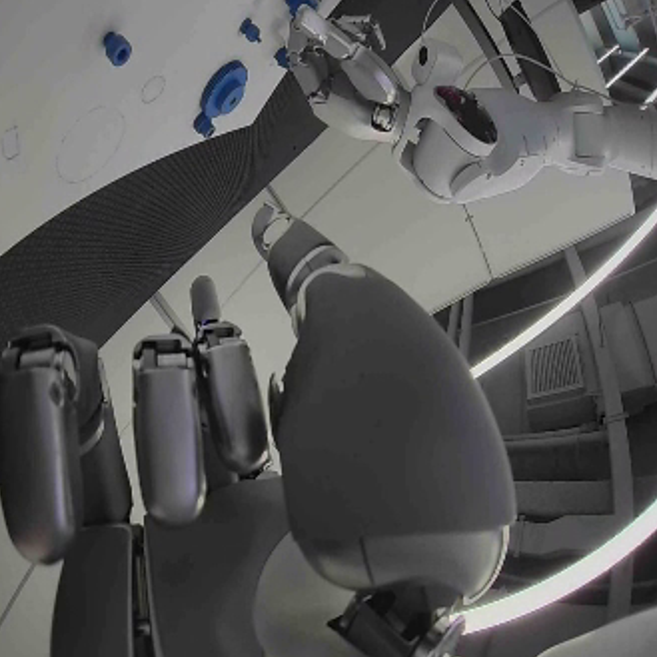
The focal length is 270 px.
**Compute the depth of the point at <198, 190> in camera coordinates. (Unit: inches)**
Approximately 17.9 inches.

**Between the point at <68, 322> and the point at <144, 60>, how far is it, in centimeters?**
Roughly 37.8 centimeters.

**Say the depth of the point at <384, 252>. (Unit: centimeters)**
Approximately 164.3 centimeters.

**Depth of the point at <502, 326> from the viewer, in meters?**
2.958 meters from the camera.

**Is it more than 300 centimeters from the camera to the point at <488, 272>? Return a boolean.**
false

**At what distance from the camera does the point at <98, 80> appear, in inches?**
About 4.0 inches.

